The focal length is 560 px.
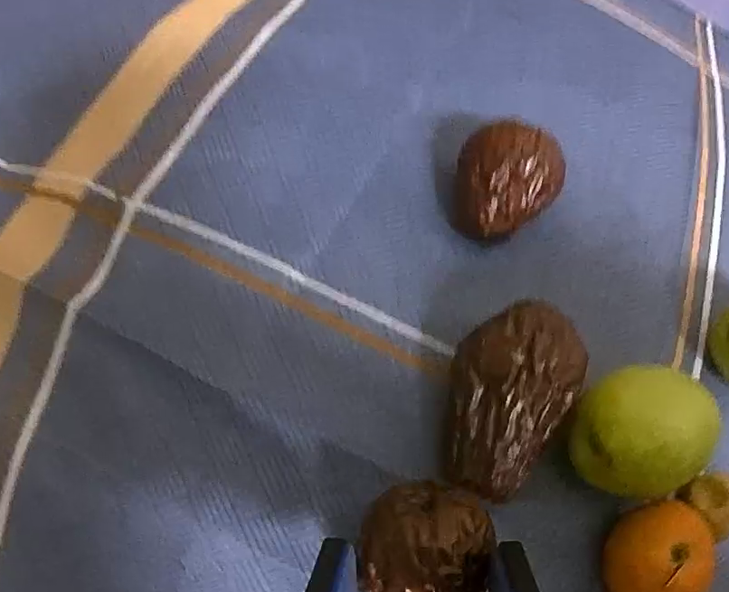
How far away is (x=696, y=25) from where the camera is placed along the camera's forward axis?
10.84 inches

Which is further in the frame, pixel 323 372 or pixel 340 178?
pixel 340 178

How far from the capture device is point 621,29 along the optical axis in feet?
0.820

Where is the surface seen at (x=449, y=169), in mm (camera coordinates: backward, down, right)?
(-192, -45, 29)

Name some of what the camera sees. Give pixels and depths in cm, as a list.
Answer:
- wrinkled date [425, 576]: 11.3 cm

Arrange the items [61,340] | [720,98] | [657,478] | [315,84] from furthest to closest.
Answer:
[720,98] > [315,84] > [61,340] > [657,478]

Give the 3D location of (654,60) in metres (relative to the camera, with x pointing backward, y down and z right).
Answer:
(-0.243, -0.131, 0.144)

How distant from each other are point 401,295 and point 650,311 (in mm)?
92

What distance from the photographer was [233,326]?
0.524ft

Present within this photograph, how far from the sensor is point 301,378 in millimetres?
156

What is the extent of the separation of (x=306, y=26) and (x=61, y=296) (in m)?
0.143

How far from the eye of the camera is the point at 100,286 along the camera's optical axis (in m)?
0.160

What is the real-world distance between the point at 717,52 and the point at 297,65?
0.817ft

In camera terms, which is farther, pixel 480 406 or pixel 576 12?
pixel 576 12

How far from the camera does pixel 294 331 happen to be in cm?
16.2

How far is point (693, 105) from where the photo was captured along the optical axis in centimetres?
23.3

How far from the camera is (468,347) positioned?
15.0cm

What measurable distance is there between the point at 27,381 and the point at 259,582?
92 mm
